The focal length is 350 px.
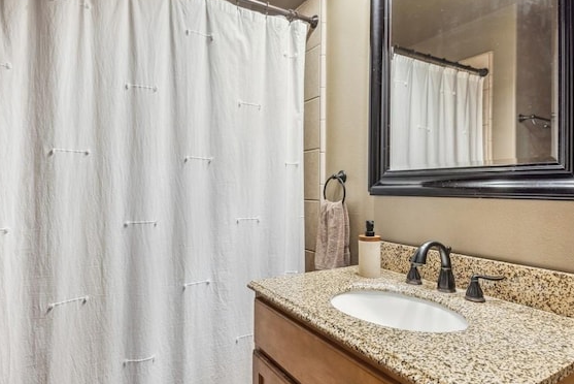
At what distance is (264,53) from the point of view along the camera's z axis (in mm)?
1517

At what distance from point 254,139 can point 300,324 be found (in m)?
0.86

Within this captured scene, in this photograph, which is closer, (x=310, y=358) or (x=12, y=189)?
(x=310, y=358)

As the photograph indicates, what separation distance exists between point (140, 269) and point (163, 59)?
79cm

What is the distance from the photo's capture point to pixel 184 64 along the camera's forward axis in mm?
1340

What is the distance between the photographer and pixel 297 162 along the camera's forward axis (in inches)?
63.2

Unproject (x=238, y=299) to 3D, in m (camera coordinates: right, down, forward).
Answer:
(-0.20, 0.45, 1.46)

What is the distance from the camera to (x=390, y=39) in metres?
1.29

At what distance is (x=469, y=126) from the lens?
41.4 inches

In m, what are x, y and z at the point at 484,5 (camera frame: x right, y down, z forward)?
(0.58, -0.54, 1.01)

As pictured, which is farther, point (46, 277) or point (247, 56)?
point (247, 56)

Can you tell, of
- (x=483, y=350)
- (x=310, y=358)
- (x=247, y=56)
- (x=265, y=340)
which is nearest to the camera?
(x=483, y=350)

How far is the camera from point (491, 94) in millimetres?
991

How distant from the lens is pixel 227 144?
142cm

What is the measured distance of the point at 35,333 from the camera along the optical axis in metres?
1.10

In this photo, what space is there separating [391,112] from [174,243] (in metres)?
0.95

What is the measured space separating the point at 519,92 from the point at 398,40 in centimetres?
49

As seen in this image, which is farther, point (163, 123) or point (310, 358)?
point (163, 123)

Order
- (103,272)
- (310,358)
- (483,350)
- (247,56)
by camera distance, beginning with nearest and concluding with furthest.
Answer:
(483,350), (310,358), (103,272), (247,56)

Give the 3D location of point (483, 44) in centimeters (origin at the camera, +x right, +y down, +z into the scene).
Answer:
(57, -43, 101)

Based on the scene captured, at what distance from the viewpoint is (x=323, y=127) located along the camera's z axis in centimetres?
162

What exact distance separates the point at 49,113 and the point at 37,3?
352mm

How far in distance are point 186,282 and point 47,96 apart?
0.79m
